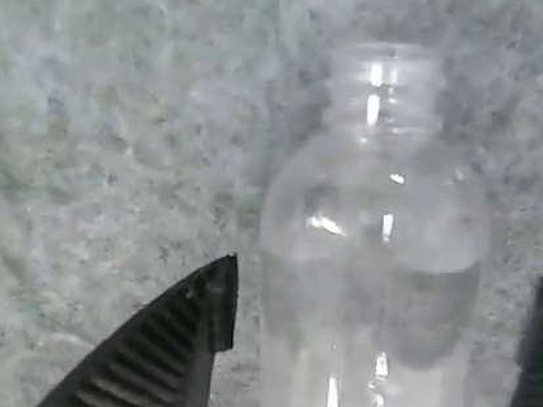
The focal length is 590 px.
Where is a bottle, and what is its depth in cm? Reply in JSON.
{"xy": [376, 228], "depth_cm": 12.8}
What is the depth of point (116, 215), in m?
0.135
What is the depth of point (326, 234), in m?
0.129
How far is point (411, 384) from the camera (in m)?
0.143
